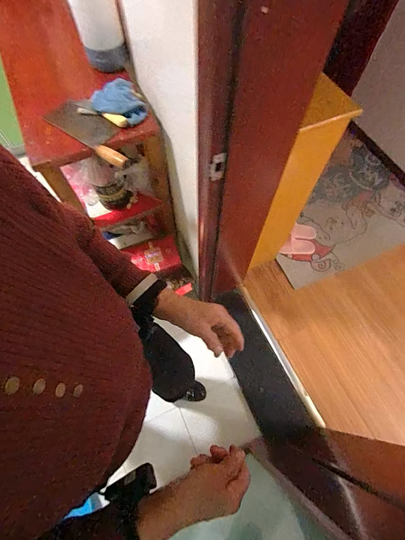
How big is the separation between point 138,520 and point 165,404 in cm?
97.8

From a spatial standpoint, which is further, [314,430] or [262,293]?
[262,293]

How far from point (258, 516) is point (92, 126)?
4.870 ft

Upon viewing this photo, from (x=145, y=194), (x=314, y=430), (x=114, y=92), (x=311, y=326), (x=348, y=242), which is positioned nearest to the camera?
(x=114, y=92)

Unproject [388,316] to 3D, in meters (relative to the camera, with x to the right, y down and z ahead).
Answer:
(0.960, 0.241, 1.441)

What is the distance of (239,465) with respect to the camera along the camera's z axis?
41.2 centimetres

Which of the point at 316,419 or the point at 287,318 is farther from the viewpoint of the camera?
the point at 287,318

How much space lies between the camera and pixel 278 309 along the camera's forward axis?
4.800ft

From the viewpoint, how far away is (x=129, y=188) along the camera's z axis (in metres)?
0.992

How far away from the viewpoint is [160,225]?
1.259 m

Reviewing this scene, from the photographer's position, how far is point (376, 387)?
1.291 m

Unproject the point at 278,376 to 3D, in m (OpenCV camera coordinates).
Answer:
(0.360, 0.508, 1.326)

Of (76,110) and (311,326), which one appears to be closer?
(76,110)

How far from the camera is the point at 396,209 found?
5.669ft

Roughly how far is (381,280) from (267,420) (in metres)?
0.972

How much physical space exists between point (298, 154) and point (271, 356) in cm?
92.5

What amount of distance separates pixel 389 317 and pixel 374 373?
0.314 meters

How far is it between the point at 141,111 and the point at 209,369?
1.114m

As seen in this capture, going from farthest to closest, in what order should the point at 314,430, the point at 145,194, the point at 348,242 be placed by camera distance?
the point at 348,242 → the point at 314,430 → the point at 145,194

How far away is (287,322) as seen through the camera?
143.8 centimetres

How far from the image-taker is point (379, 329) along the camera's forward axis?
1414mm

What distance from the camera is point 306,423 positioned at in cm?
120.6

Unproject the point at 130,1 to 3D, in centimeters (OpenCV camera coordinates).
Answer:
(-27.9, -104.1, 108.1)
